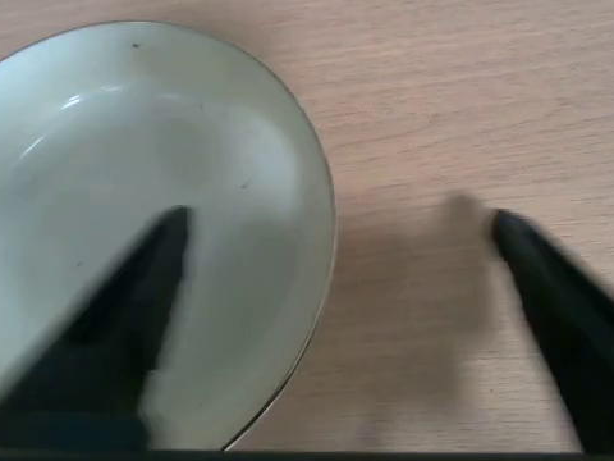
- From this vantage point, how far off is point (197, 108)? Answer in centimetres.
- Roughly 17.0 cm.
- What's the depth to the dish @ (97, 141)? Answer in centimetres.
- It's about 17.5 cm away.
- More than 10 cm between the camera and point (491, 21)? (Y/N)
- Y.
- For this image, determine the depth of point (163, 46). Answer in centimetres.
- I'd say 16.4 cm.
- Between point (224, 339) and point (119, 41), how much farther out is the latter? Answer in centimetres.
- Roughly 2.7 cm farther from the camera.
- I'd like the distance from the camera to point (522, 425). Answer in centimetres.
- Close to 11.9 cm.
